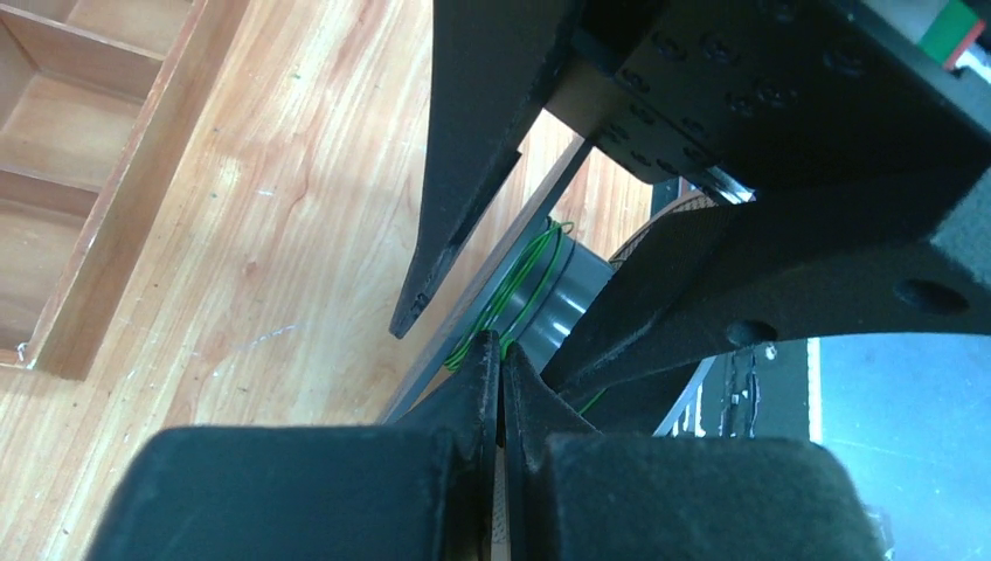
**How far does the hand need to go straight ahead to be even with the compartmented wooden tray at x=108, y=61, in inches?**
7.5 in

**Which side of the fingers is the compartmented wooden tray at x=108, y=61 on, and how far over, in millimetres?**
left 227 mm

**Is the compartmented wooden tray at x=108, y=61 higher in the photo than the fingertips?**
yes

